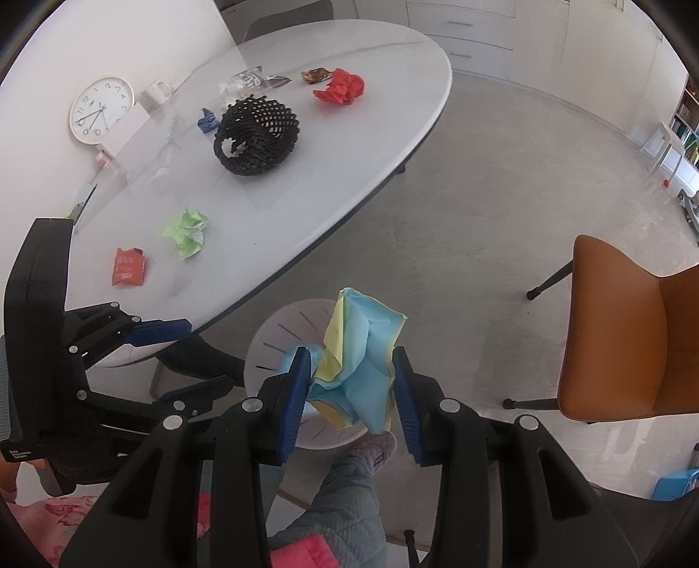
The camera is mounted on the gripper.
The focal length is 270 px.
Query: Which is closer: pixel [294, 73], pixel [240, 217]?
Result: pixel [240, 217]
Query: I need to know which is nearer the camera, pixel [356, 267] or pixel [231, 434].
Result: pixel [231, 434]
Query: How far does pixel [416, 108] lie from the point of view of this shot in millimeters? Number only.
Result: 286
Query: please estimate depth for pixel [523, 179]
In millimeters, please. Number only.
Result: 1058
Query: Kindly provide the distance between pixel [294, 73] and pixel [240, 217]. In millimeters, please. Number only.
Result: 382
